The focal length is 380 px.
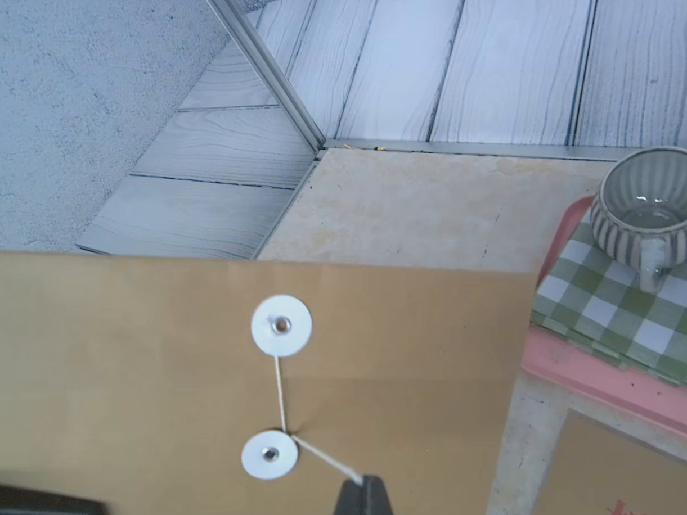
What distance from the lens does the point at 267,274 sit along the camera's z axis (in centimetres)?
14.8

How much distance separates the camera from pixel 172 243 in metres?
0.67

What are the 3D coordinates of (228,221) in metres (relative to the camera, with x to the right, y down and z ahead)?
(-0.216, -0.062, 0.730)

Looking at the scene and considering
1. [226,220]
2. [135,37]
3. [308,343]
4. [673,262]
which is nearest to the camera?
[308,343]

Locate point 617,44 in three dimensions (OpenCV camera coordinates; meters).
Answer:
(0.300, -0.217, 0.403)

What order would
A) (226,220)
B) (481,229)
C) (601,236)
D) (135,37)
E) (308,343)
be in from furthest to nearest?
1. (226,220)
2. (135,37)
3. (481,229)
4. (601,236)
5. (308,343)

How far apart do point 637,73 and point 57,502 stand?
1.913ft

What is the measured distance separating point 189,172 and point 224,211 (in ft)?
0.28

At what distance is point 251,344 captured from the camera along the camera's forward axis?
15.3cm

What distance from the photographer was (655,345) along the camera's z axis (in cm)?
32.1

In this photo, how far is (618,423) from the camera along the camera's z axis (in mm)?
316

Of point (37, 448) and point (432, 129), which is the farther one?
point (432, 129)

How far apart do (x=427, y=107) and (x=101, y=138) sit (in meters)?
0.49

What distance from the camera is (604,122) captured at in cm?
46.0

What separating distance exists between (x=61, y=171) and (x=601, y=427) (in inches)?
27.90

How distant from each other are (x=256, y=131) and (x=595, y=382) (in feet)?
2.13

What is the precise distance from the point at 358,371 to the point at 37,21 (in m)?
0.61

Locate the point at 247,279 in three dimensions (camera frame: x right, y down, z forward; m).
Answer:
(-0.036, 0.008, 0.148)

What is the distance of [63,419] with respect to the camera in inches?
6.06

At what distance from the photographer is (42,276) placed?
0.14 m

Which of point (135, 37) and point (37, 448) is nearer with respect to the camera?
point (37, 448)

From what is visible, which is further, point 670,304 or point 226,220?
point 226,220

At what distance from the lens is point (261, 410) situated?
16.0 centimetres
